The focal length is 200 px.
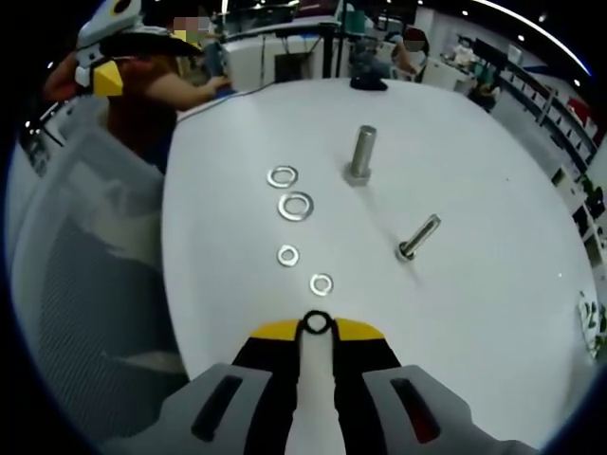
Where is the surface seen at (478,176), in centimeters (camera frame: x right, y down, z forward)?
(29.4, -9.7, 25.1)

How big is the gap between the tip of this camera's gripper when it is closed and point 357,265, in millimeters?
67

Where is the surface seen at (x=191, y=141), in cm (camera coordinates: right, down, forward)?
(-20.4, -15.5, 27.6)

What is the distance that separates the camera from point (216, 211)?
199 mm

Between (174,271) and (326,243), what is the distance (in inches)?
6.02

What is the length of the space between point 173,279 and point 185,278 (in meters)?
0.016

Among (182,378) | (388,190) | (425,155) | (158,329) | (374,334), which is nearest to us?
(374,334)

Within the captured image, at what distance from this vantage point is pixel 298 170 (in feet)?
0.760

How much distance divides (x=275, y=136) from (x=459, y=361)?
0.357 meters

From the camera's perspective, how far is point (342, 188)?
0.218 m

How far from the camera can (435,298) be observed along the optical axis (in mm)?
154

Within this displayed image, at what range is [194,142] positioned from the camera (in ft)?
0.896

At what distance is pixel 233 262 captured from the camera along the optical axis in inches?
6.73

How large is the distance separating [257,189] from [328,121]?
0.181 meters

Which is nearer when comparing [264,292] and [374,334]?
[374,334]

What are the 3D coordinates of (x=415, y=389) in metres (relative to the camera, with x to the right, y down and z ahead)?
(0.034, 0.051, 0.043)

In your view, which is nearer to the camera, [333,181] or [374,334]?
[374,334]

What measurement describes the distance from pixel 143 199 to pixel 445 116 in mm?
659

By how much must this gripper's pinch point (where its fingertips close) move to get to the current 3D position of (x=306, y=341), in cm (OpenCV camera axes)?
(-0.7, 2.2, 1.3)

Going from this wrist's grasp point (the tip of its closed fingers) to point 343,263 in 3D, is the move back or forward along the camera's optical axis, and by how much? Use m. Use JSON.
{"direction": "forward", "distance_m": 0.047}

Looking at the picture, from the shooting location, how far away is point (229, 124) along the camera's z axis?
11.72 inches

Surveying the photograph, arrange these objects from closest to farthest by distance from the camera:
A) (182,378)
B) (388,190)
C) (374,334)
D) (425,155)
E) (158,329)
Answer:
1. (374,334)
2. (182,378)
3. (158,329)
4. (388,190)
5. (425,155)

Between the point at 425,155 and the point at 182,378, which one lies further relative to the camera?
the point at 425,155

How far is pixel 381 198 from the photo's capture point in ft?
0.696

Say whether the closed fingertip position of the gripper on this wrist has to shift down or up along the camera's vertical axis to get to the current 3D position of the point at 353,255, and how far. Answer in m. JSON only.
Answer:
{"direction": "up", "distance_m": 0.041}

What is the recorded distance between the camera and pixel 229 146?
26.1 cm

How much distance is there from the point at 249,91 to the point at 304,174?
335mm
